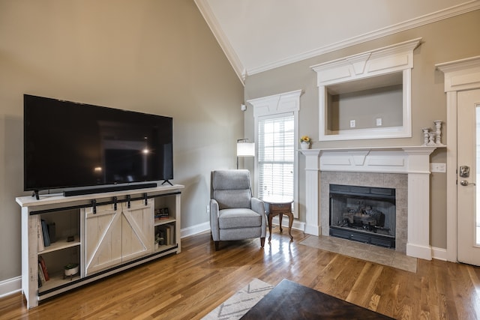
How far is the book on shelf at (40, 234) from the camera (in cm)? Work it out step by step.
Opposite edges: (38, 215), (40, 252)
Physical size ~ 31.6 cm
Size in pixels = sqrt((40 - 38)**2 + (252 - 215)**2) = 37 px
Focal length ~ 230 px
Distance = focal length * physical size / size in pixels = 230 * 31.6 / 37 = 196.4 cm
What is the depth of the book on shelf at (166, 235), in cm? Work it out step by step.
Opposite edges: (166, 224), (166, 245)
Physical size ~ 28.7 cm
Size in pixels = 245 - 224 = 21 px
Distance = focal length * physical size / size in pixels = 230 * 28.7 / 21 = 314.3 cm
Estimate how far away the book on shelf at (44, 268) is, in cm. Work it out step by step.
Opposite edges: (39, 255), (47, 281)
Physical size ~ 24.3 cm
Size in pixels = sqrt((47 - 39)**2 + (281 - 255)**2) = 27 px
Distance = focal length * physical size / size in pixels = 230 * 24.3 / 27 = 207.0 cm
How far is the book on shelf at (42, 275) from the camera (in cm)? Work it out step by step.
Opposite edges: (38, 263), (43, 285)
Physical size ~ 20.1 cm
Size in pixels = sqrt((43 - 38)**2 + (285 - 263)**2) = 23 px
Distance = focal length * physical size / size in pixels = 230 * 20.1 / 23 = 201.0 cm
